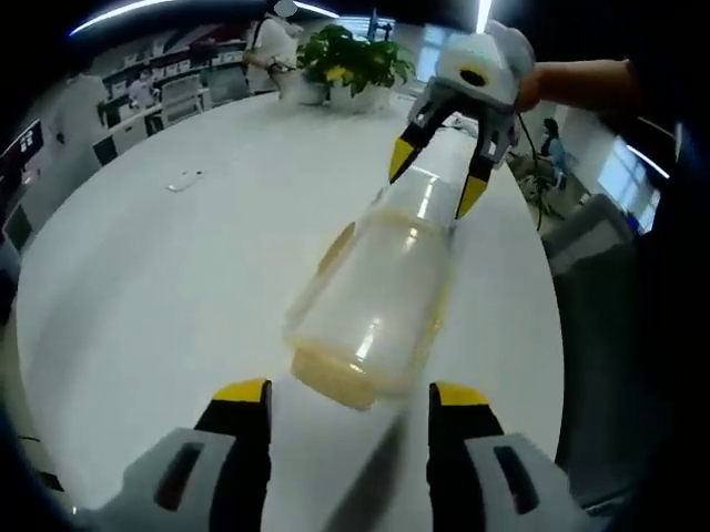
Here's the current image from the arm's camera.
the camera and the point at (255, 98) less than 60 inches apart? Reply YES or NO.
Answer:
YES
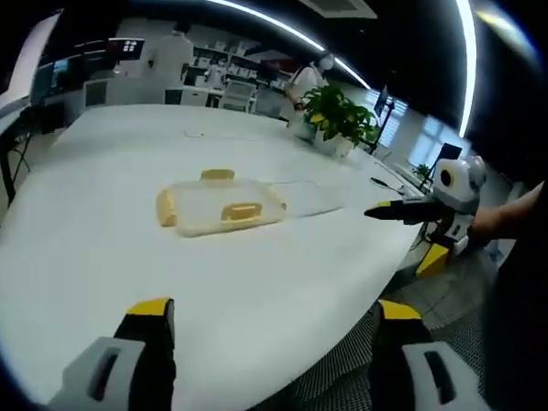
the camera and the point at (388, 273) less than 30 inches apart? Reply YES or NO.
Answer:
YES
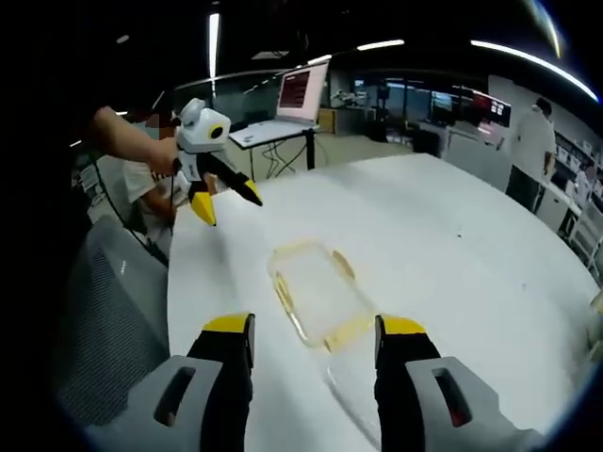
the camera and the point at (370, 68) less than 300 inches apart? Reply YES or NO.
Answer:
YES
